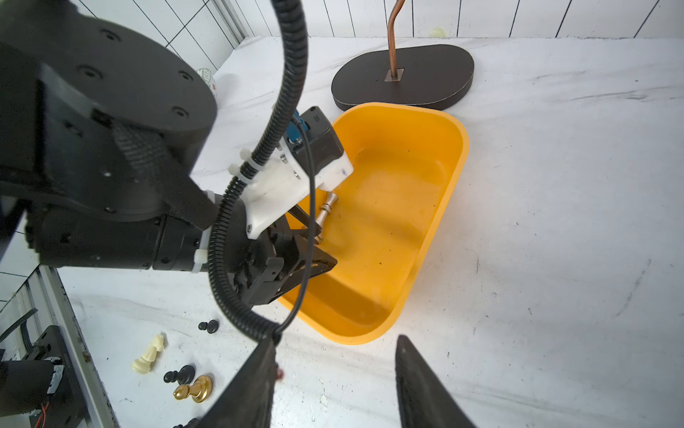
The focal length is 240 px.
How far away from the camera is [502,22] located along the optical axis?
0.358 metres

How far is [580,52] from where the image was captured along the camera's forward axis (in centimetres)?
30.9

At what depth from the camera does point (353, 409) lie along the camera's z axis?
229 millimetres

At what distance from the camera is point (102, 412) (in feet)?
1.054

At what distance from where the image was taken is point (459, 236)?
26.3 centimetres

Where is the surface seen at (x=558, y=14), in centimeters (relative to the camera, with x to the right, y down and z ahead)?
(30.2, -24.8, 32.0)

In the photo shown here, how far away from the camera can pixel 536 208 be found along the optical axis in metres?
0.249

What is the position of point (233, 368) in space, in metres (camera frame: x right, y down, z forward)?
(-0.119, 0.172, 0.287)

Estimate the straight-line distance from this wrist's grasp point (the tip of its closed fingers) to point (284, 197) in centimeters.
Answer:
10.3

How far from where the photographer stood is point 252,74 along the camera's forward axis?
585 mm

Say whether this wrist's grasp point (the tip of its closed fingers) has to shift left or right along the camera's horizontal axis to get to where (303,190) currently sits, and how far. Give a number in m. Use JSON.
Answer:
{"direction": "left", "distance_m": 0.021}

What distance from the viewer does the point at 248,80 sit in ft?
1.894

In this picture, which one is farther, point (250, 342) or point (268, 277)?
point (250, 342)

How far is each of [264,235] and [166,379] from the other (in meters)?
0.235

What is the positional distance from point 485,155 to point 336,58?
0.351 meters

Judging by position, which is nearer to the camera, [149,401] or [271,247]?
[271,247]

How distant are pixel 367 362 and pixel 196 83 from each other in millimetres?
256

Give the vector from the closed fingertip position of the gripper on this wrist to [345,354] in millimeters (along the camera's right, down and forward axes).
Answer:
(13, 87, 156)

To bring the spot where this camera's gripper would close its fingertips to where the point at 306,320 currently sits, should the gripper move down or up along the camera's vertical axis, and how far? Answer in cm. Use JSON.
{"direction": "down", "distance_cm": 3.9}

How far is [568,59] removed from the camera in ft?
1.018

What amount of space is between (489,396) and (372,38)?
550 mm

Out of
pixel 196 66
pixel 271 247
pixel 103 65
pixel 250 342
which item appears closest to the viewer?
pixel 103 65

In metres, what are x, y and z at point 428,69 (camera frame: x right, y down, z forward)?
(0.144, -0.202, 0.360)

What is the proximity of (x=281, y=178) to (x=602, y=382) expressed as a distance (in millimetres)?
282

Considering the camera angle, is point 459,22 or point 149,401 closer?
point 149,401

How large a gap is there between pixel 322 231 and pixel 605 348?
0.902ft

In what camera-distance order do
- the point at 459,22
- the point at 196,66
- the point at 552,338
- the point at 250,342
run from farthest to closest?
the point at 196,66 > the point at 459,22 > the point at 250,342 > the point at 552,338
